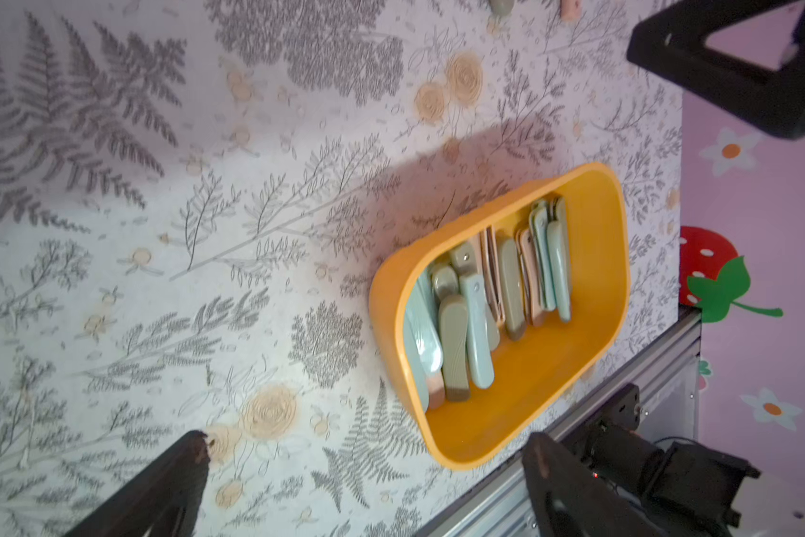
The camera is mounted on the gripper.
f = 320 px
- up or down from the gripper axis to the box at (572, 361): Down.
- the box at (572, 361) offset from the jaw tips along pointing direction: 16 cm.
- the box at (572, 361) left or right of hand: Right.
